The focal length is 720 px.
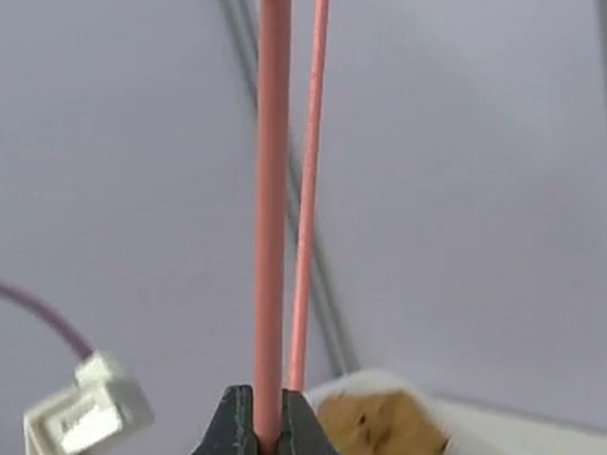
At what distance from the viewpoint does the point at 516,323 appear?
84.5 centimetres

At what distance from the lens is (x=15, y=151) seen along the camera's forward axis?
804 mm

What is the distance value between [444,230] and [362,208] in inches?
5.27

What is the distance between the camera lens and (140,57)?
90.3cm

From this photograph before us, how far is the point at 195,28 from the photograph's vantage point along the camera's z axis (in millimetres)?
951

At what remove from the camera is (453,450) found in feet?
2.39

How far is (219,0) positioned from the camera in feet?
3.19

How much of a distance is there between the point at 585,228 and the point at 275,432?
68.6cm

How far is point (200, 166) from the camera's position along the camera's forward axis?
37.64 inches

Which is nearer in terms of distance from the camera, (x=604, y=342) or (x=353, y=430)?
(x=353, y=430)

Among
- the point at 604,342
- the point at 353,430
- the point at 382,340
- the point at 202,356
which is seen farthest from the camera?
the point at 382,340

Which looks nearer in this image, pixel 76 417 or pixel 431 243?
pixel 76 417

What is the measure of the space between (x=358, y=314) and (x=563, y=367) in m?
0.33

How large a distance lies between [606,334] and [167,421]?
54.4 centimetres

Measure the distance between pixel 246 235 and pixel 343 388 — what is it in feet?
0.84

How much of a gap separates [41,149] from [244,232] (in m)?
0.30

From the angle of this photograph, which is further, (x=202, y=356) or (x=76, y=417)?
(x=202, y=356)

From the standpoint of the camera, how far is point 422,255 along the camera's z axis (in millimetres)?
917

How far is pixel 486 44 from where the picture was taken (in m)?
0.74

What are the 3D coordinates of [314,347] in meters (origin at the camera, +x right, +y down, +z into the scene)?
(0.016, 0.184, 1.084)

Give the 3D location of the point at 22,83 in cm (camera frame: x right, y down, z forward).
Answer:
(-31.3, -15.9, 81.0)

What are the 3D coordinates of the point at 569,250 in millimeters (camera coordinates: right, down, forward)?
(276, 25, 759)

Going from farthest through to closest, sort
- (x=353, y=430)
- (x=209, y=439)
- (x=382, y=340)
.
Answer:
(x=382, y=340) > (x=353, y=430) > (x=209, y=439)
